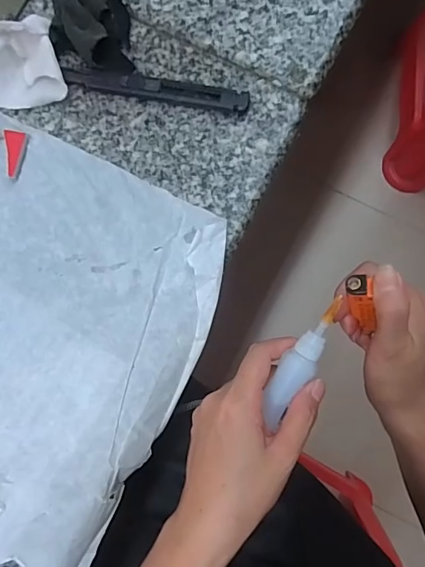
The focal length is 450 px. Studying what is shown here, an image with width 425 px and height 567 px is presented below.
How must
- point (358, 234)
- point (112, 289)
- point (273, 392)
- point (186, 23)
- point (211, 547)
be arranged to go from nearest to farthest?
point (211, 547), point (273, 392), point (112, 289), point (186, 23), point (358, 234)

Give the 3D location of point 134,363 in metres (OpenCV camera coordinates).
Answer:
(-0.052, 0.054, 0.299)

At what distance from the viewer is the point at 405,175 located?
1.059 metres

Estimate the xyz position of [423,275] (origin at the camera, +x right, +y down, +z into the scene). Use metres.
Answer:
(0.530, -0.018, 1.125)

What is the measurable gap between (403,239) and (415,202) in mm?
90

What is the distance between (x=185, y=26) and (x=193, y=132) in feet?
0.291

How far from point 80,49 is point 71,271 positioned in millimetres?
161

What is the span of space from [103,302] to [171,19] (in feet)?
0.729

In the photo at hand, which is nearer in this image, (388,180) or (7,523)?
(7,523)

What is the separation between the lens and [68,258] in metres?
0.318

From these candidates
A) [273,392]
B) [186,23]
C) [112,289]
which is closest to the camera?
[273,392]

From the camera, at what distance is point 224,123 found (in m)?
0.332

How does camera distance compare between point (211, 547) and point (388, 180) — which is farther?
point (388, 180)

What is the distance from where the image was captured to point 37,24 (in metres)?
0.331

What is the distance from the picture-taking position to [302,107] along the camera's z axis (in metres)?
0.332

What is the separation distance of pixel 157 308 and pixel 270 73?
193mm

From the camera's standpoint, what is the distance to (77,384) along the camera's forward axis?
29.8cm

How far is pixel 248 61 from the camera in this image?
0.347m

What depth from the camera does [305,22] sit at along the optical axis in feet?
1.149

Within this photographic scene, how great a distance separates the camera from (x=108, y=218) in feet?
1.055

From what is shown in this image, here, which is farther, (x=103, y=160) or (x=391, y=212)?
(x=391, y=212)

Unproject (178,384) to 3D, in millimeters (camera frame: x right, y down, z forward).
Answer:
(-23, 69, 302)

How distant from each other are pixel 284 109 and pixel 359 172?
0.834m
